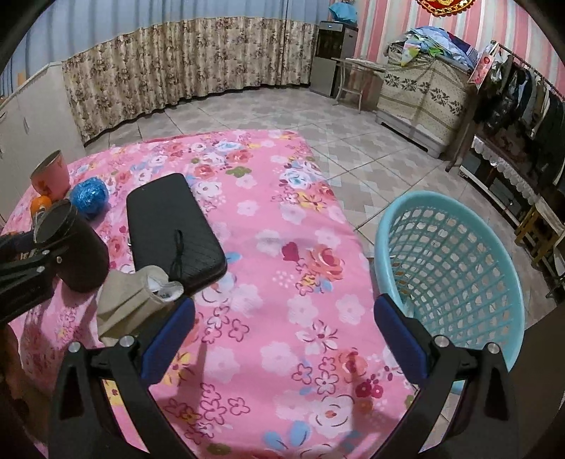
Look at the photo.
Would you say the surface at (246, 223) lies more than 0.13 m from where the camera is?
Yes
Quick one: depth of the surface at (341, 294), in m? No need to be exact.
0.17 m
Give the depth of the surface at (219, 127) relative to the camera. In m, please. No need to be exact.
1.42 m
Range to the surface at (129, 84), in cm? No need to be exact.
128 cm
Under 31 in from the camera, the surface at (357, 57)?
No
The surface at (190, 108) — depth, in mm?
1734 mm
